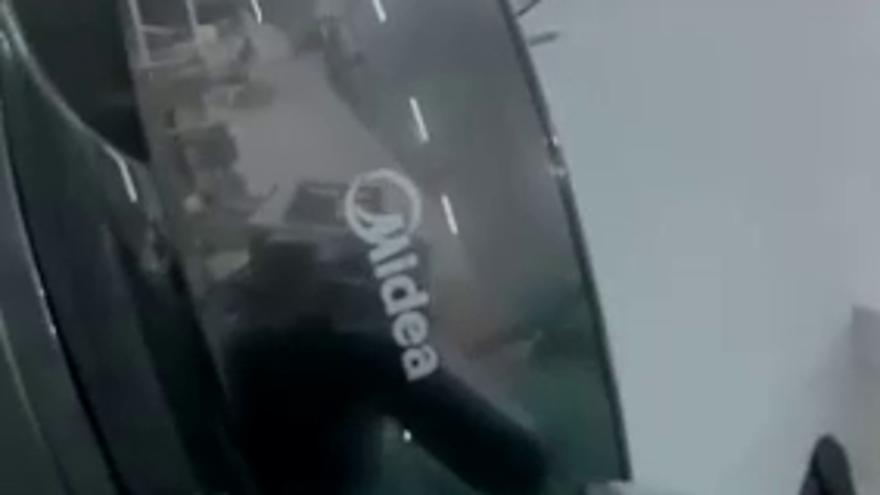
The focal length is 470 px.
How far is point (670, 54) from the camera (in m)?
0.94
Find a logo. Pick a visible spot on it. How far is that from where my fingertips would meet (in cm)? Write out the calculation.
Where the fingertips would meet: at (422, 481), depth ≈ 11.0 cm
Logo: at (384, 203), depth ≈ 10.1 cm
Forward = object depth - fingertip depth = 10.1 - 11.0 = -0.9 cm
Right of the fingertips ≈ -0.9 cm
Down from the fingertips ≈ -6.7 cm
Total distance = √(forward² + right² + down²) = √((-0.9)² + (-0.9)² + (-6.7)²) = 6.8 cm
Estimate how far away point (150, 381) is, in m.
0.08
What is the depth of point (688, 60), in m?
0.95
